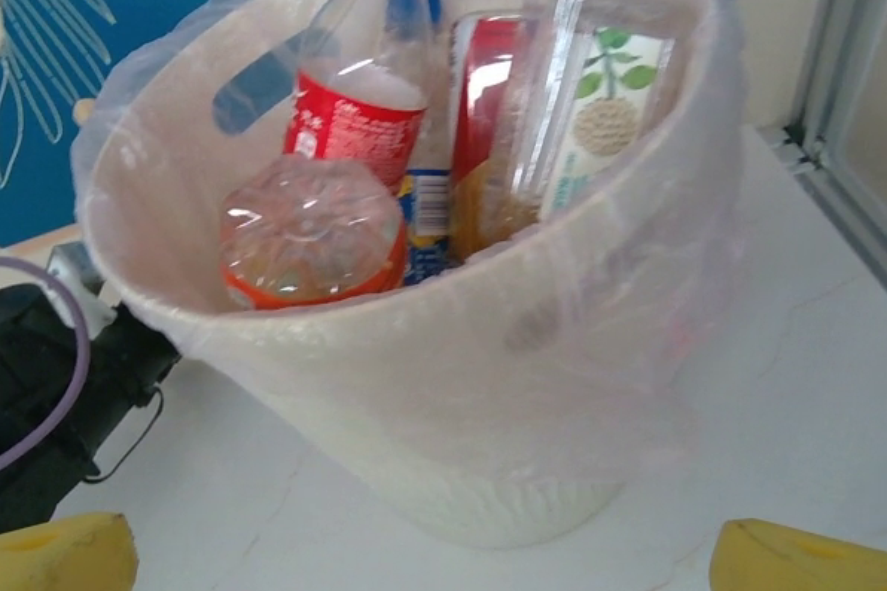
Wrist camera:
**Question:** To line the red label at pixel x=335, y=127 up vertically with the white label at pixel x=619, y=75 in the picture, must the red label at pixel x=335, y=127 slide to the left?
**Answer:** No.

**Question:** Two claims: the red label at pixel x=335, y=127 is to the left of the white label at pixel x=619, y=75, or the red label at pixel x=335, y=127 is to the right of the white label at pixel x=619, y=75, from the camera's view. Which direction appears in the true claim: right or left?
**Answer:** Left.

